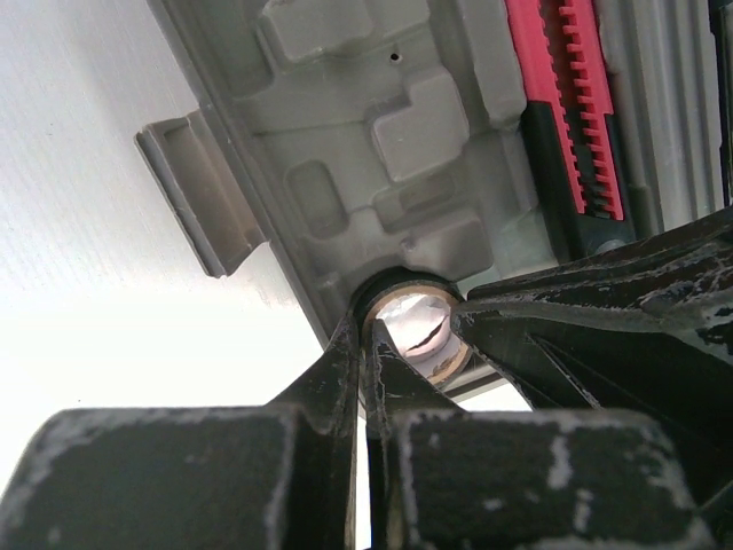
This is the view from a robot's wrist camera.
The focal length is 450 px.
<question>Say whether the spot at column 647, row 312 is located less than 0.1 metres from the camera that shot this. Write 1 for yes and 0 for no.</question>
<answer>1</answer>
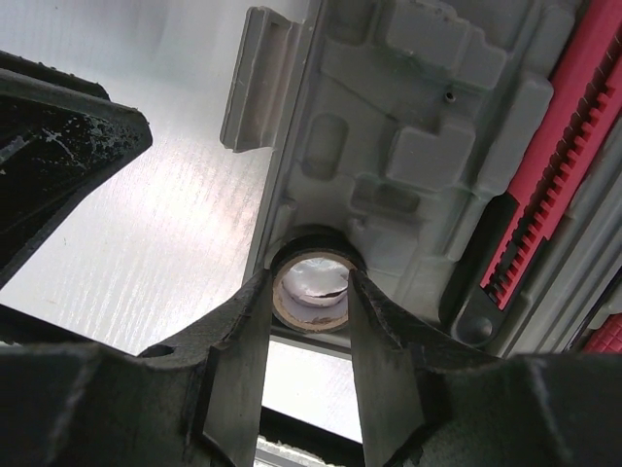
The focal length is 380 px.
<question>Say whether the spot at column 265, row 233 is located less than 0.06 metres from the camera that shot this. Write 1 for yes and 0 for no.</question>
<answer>0</answer>
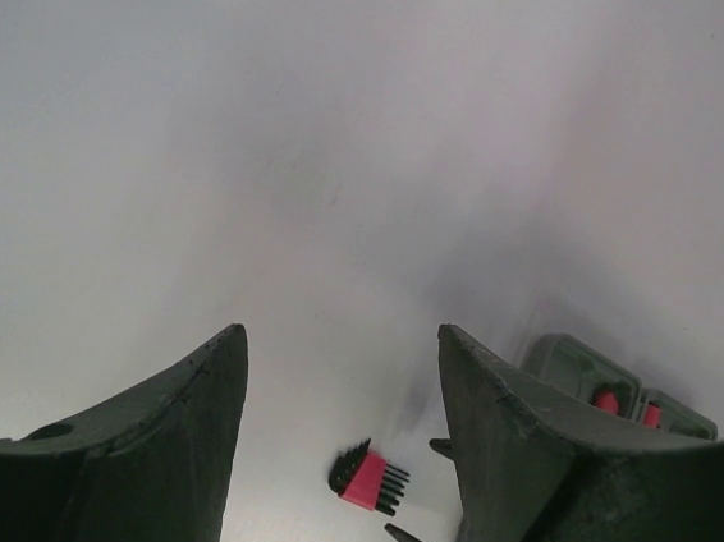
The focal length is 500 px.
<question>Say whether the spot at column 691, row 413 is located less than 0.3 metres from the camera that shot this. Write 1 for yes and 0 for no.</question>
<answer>0</answer>
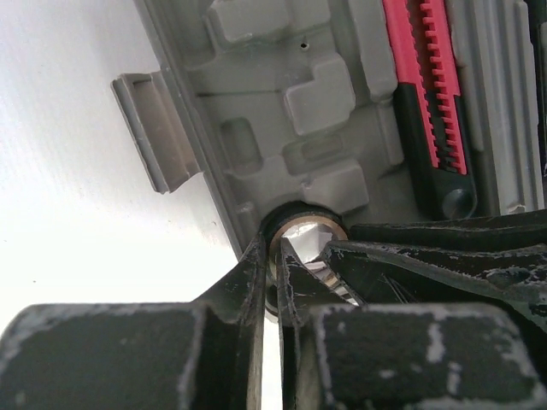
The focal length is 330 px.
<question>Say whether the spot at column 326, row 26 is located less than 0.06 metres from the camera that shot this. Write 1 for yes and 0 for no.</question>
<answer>0</answer>
